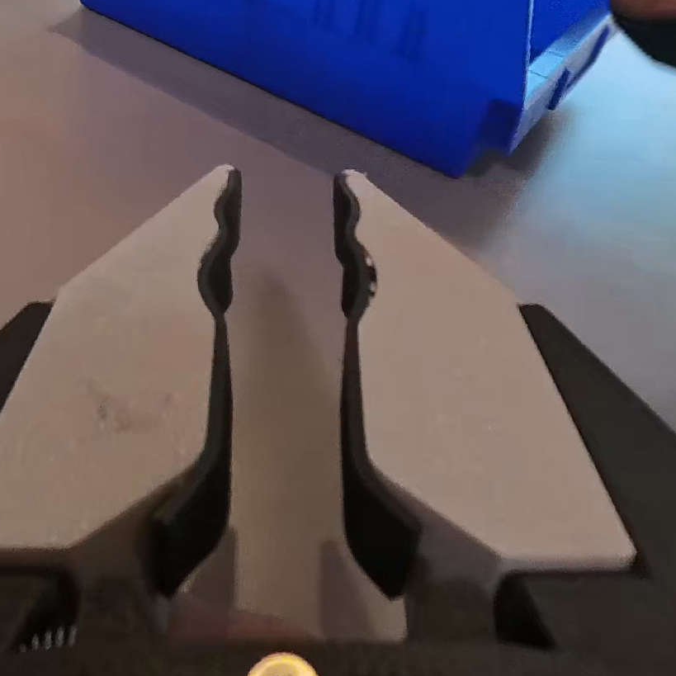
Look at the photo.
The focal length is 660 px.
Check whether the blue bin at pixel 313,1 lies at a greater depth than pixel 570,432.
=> Yes.
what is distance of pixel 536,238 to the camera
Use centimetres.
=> I'd say 30.0 centimetres.
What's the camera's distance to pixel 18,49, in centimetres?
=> I'd estimate 33.5 centimetres.
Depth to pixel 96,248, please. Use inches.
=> Looks like 9.8 inches.
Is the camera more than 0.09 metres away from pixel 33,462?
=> No.
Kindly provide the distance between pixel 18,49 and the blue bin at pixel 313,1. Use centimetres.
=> It's about 17.2 centimetres.
